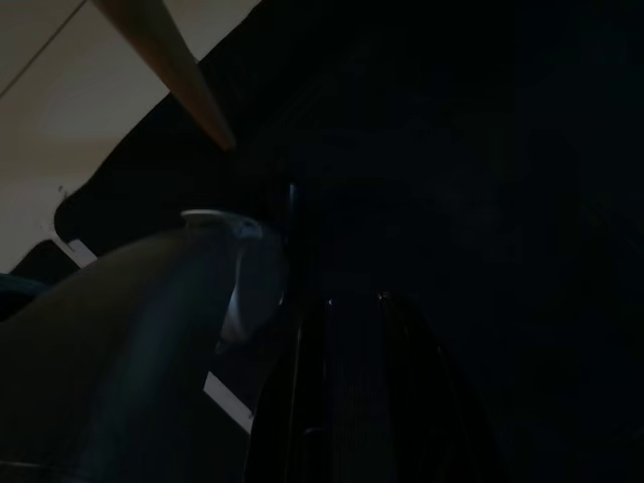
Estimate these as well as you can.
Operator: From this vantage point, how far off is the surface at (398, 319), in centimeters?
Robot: The depth of the surface at (398, 319) is 9 centimeters.
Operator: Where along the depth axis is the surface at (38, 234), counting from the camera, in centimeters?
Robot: Looking through the camera, the surface at (38, 234) is about 66 centimeters away.
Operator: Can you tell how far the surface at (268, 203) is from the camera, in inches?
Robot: In camera coordinates, the surface at (268, 203) has a depth of 24 inches.
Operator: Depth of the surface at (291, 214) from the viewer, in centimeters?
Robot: In this image, the depth of the surface at (291, 214) is roughly 60 centimeters.
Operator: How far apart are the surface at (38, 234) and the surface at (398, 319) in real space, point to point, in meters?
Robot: Going straight from the surface at (38, 234) to the surface at (398, 319) covers 0.74 meters.
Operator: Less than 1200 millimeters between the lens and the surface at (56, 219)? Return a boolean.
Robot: True
